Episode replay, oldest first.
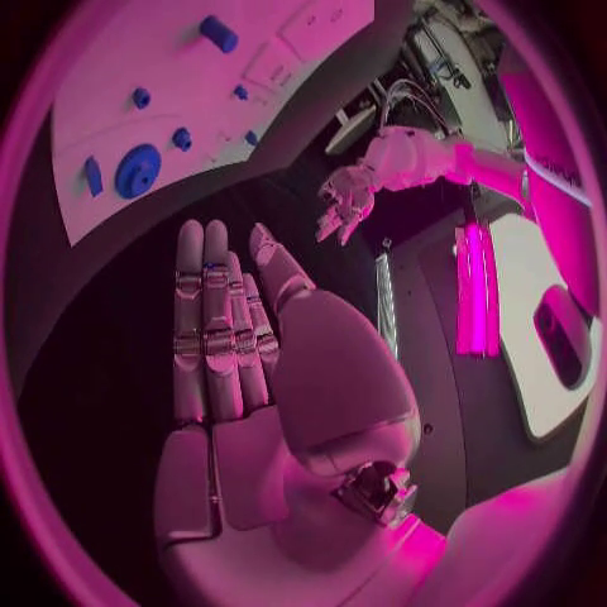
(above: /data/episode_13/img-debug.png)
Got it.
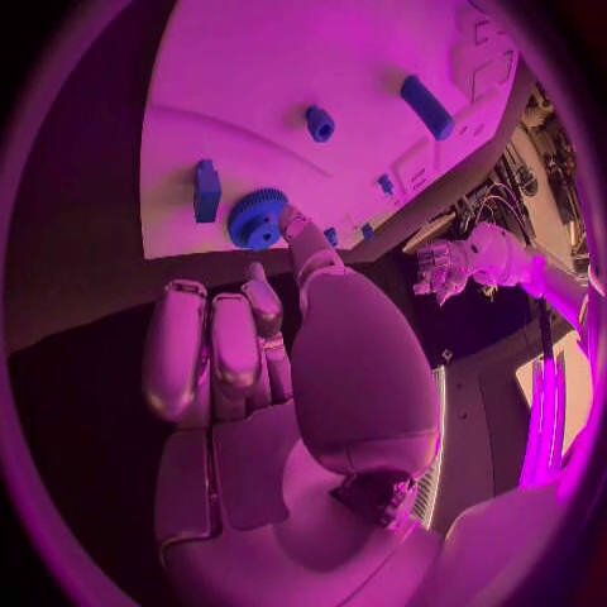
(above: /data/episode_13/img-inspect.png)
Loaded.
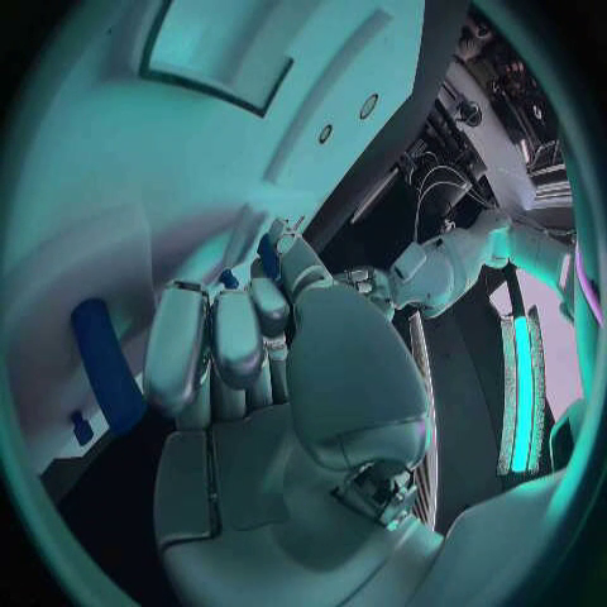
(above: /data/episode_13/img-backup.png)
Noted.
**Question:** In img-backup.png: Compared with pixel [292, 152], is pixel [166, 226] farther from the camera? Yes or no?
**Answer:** no

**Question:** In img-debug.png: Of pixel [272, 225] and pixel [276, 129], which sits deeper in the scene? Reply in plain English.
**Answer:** Pixel [272, 225] sits farther back.

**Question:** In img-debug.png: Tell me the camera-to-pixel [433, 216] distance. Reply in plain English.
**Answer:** I'd say 2.11 m.

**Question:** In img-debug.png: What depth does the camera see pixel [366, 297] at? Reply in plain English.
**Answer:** The camera is 1.85 m from pixel [366, 297].

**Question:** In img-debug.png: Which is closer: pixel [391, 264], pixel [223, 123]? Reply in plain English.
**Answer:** Pretty sure it's pixel [223, 123].

